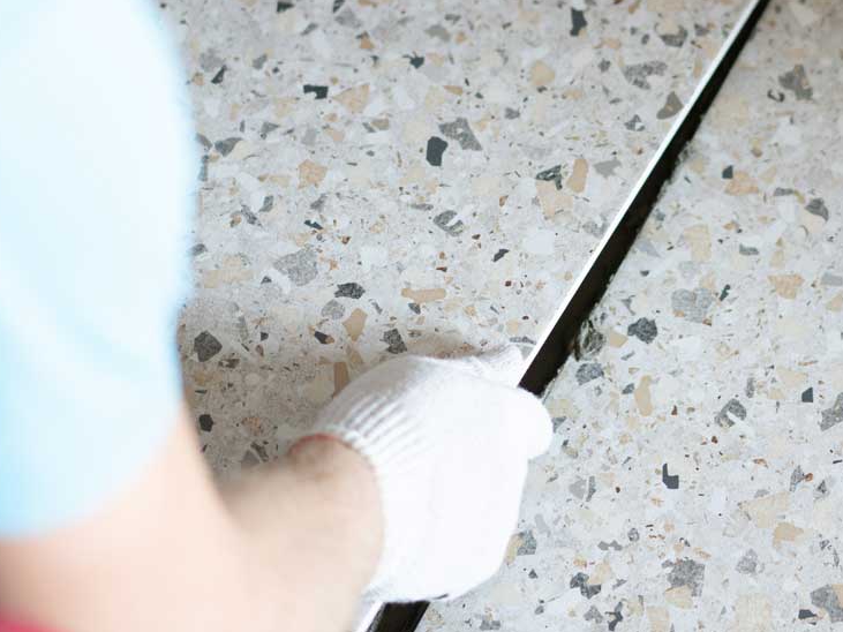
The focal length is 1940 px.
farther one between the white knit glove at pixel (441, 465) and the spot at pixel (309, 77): The spot at pixel (309, 77).
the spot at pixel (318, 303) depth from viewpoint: 90.7 cm.
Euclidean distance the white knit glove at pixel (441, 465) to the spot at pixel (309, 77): 24.6 cm.
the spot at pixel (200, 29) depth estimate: 98.4 cm.
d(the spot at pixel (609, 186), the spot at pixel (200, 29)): 22.7 cm.
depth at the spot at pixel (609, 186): 93.8 cm.
